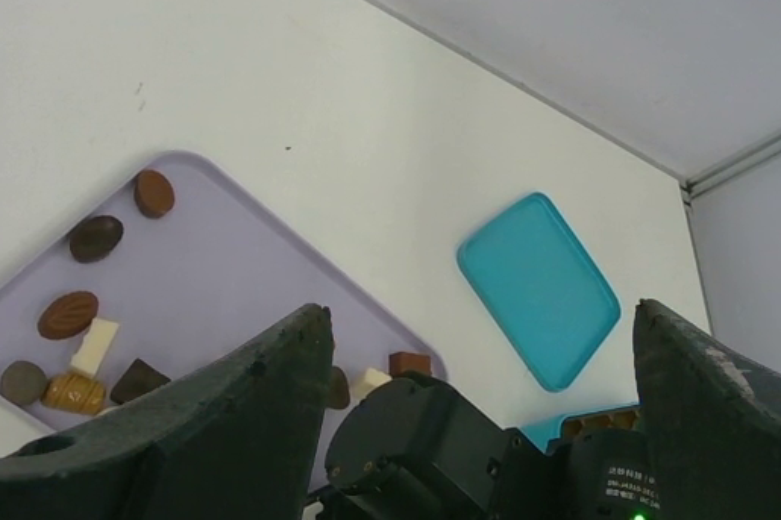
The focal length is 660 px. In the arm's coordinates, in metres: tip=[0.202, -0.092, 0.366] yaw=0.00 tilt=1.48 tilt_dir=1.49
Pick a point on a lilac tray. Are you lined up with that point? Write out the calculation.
Lilac tray: at (208, 270)
Going straight down, the gripper lands at: (99, 519)
Offset right in the image ~ 0.025 m
Offset up in the image ~ 0.175 m
Image right, in the arm's axes = (cos(yaw), sin(yaw)) = (cos(0.00), sin(0.00)) = (1.000, 0.000)
Image up, in the arm's axes = (-sin(yaw), cos(yaw)) = (0.000, 1.000)
Move = offset right * image right + offset up * image up = 0.025 * (1.000, 0.000) + 0.175 * (0.000, 1.000) = (0.025, 0.175) m
New position = tip + move = (0.202, -0.092) + (0.025, 0.175) = (0.227, 0.083) m
Distance to move = sqrt(0.025**2 + 0.175**2) = 0.177 m
Lined up (within 0.02 m)? 0.177 >= 0.02, so no
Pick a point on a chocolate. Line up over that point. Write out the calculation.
Chocolate: at (97, 232)
Going straight down, the gripper lands at: (99, 519)
Offset right in the image ~ -0.053 m
Offset up in the image ~ 0.168 m
Image right, in the arm's axes = (cos(yaw), sin(yaw)) = (cos(0.00), sin(0.00)) = (1.000, 0.000)
Image up, in the arm's axes = (-sin(yaw), cos(yaw)) = (0.000, 1.000)
Move = offset right * image right + offset up * image up = -0.053 * (1.000, 0.000) + 0.168 * (0.000, 1.000) = (-0.053, 0.168) m
New position = tip + move = (0.202, -0.092) + (-0.053, 0.168) = (0.149, 0.076) m
Distance to move = sqrt((-0.053)**2 + 0.168**2) = 0.176 m
Lined up already (within 0.02 m)? 0.176 >= 0.02, so no
